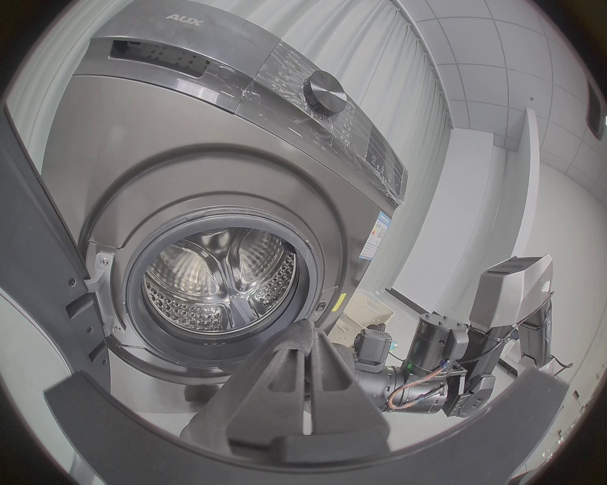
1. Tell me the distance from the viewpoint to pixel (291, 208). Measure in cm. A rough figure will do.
I'd estimate 23 cm.
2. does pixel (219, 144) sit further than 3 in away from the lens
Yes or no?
Yes
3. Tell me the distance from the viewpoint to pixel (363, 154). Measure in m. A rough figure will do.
Pixel (363, 154) sits about 0.23 m away.
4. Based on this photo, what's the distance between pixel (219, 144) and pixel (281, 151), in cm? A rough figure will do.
Roughly 7 cm in a straight line.
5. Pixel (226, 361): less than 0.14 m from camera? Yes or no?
No
